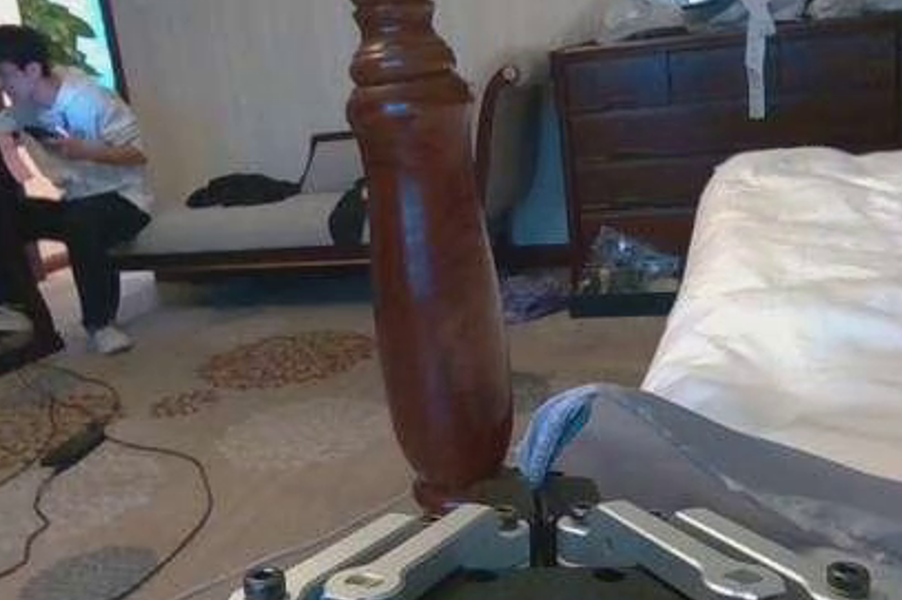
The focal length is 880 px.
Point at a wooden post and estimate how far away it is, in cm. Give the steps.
Location: (415, 171)
Edge pixels: (354, 136), (470, 119)
Apparent size = √((470 - 354)² + (136 - 119)²) = 117 px
True size ≈ 8.3 cm
Distance from the camera = focal length × true size / apparent size = 880 × 8.3 / 117 = 62.4 cm
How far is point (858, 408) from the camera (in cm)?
50.6
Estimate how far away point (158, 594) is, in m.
1.548
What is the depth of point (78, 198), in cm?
325.6
